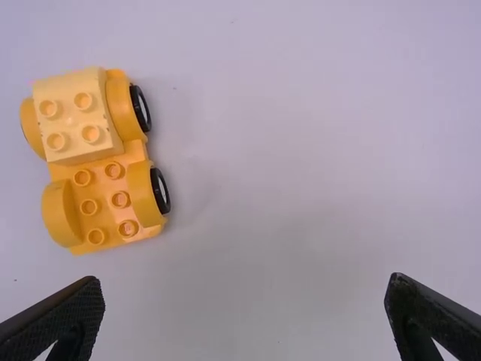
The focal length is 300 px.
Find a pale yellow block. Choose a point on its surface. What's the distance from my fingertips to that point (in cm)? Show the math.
Where the fingertips would meet: pixel (243, 292), depth ≈ 9.5 cm
Pale yellow block: pixel (79, 133), depth ≈ 13.9 cm
Ahead = object depth - fingertip depth = 13.9 - 9.5 = 4.4 cm
Right of the fingertips ≈ -7.8 cm
Down from the fingertips ≈ -5.9 cm
Distance = √(ahead² + right² + down²) = √(4.4² + (-7.8)² + (-5.9)²) = 10.7 cm
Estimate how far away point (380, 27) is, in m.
0.195
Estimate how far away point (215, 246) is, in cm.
18.0
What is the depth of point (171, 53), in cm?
18.3
